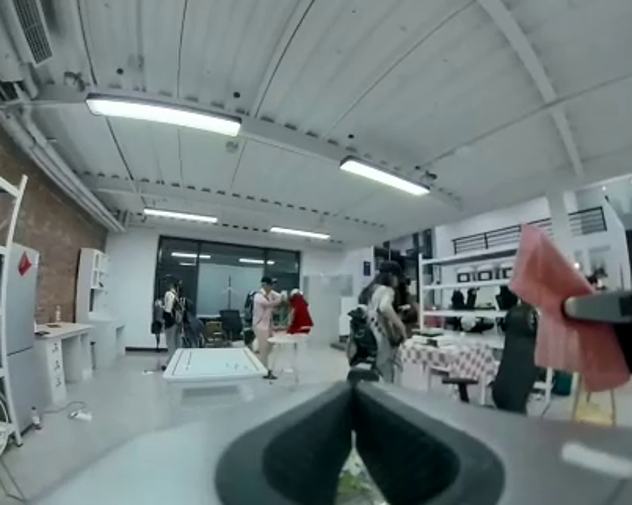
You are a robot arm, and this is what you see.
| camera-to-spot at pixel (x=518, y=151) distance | 2.06 meters |
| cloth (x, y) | (x=563, y=314) |
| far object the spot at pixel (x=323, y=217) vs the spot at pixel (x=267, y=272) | The spot at pixel (x=267, y=272) |
